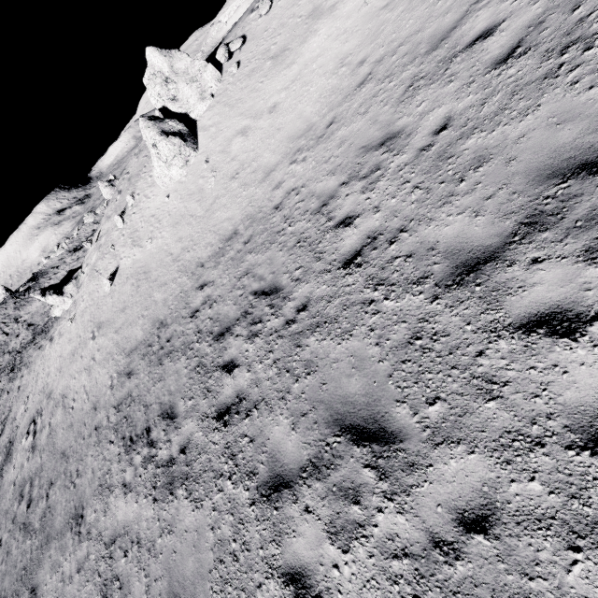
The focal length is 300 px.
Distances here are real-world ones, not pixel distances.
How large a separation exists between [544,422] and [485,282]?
5.32ft

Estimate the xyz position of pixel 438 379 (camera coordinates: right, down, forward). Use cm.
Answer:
(166, 96, 356)

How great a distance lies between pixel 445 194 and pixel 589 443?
3611 mm

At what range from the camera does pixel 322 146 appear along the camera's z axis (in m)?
8.41

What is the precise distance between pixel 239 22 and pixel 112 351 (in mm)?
18479

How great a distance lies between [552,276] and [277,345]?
4455 mm

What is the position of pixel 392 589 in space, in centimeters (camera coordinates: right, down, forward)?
(93, 287, 296)

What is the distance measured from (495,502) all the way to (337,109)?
944cm

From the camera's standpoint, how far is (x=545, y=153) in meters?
3.78

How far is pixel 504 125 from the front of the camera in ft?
14.6

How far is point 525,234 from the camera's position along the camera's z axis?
3.54m

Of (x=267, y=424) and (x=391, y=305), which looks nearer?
(x=391, y=305)

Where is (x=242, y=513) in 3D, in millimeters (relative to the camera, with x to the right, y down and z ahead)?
(-896, 3398, 4738)

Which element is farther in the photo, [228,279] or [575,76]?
[228,279]

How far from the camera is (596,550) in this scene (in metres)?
2.20

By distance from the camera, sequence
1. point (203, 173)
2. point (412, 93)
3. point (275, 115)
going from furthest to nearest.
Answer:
point (203, 173), point (275, 115), point (412, 93)

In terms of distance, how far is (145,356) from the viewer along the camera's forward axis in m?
10.4

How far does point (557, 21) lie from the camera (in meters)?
4.55

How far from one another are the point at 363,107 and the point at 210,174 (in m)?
7.77

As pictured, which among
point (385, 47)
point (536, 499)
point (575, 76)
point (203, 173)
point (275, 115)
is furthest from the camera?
point (203, 173)

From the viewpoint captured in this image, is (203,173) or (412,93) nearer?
(412,93)

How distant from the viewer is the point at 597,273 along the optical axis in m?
2.89

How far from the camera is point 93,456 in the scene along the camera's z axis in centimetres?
941
